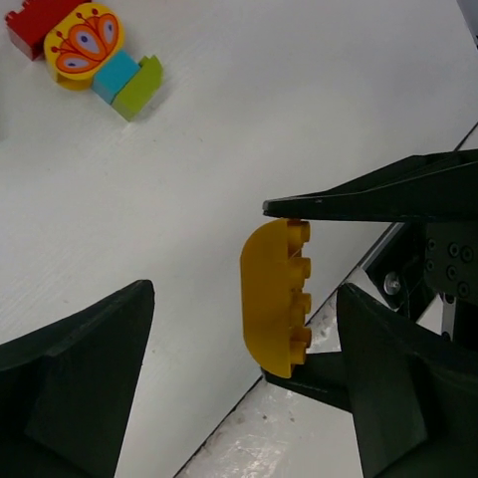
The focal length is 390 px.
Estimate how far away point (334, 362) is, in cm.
16.5
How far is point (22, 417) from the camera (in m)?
0.068
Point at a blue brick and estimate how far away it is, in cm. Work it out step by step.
Position in the image: (119, 69)
Edges: (98, 93), (129, 57)
Size in the image = sqrt((129 - 98)^2 + (93 - 57)^2) = 48 px
Actual size: about 3.7 cm
Depth = focal length * actual size / size in the image = 390 * 3.7 / 48 = 30.1 cm
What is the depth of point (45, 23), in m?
0.268
